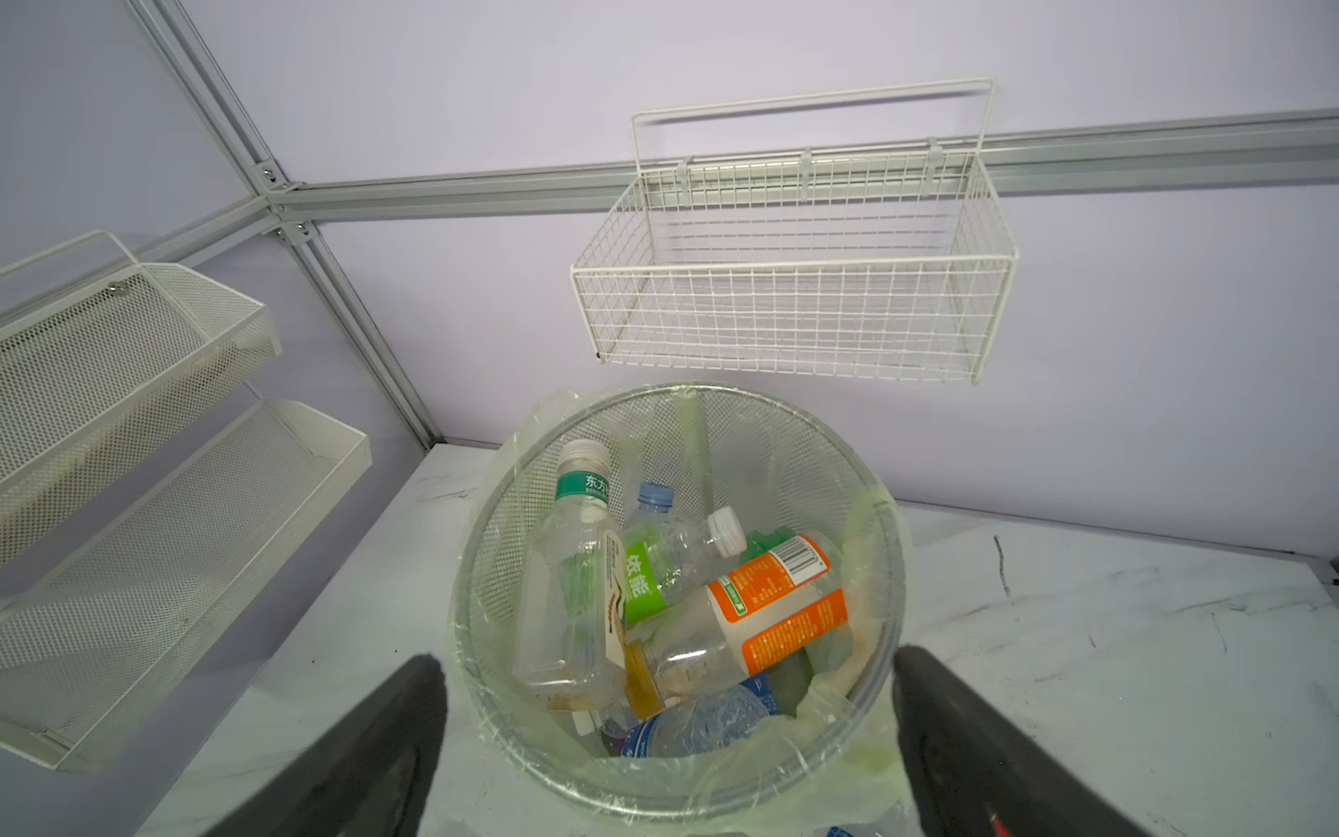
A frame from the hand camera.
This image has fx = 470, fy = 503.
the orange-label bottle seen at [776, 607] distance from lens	29 cm.
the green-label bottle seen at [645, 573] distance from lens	33 cm.
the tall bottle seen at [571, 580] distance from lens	29 cm.
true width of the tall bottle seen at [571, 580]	6 cm.
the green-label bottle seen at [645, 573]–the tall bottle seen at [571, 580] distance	6 cm.
